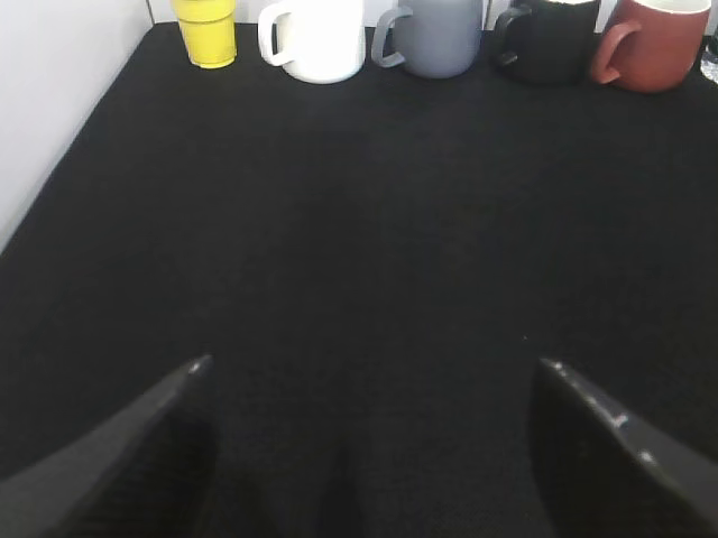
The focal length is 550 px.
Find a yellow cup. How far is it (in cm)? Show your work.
Pixel: (208, 29)
Edge pixels: (182, 34), (235, 34)
Size in pixels = 235 − 182 = 53 px
Real size ≈ 5.1 cm
Distance from the camera = focal length × real size / size in pixels = 550 × 5.1 / 53 = 52.9 cm
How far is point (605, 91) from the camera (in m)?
0.529
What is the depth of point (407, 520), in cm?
26.5
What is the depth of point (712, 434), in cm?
29.6
